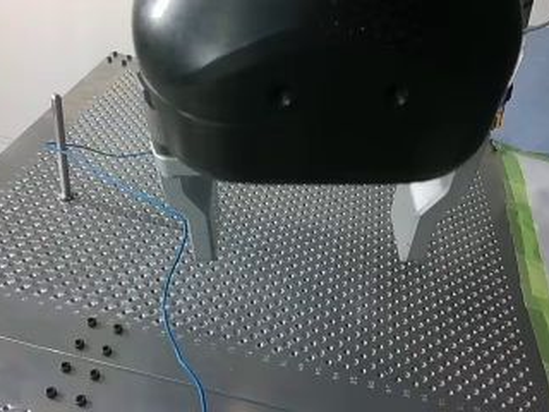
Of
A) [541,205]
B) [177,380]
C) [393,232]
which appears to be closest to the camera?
[177,380]

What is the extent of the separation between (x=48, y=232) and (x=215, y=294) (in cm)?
23.3

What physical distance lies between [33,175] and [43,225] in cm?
11.2

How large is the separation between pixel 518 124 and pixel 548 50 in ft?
0.825

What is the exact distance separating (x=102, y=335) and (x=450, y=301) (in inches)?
17.55

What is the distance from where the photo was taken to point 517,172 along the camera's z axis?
1.006 metres

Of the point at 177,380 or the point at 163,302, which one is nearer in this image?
the point at 177,380

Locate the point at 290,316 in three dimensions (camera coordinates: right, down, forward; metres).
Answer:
(0.020, 0.135, 0.632)

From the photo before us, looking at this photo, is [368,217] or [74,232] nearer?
[74,232]

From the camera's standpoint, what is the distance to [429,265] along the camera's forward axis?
751mm

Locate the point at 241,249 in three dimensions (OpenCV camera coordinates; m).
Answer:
(-0.046, 0.060, 0.709)

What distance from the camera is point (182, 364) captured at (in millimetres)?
552

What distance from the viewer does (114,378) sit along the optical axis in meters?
0.527

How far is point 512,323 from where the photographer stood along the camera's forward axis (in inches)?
27.06

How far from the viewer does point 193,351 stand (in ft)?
1.869

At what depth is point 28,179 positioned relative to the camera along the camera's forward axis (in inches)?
29.40

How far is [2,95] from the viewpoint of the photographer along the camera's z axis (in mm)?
1786

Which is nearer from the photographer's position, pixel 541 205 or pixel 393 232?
pixel 393 232

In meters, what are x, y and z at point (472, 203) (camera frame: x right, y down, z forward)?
(0.338, -0.004, 0.896)

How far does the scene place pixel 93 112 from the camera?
3.005ft

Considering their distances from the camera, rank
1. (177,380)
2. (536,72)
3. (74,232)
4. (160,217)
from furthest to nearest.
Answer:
1. (536,72)
2. (160,217)
3. (74,232)
4. (177,380)

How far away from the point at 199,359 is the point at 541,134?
0.911 metres

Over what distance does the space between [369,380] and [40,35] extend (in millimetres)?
1513
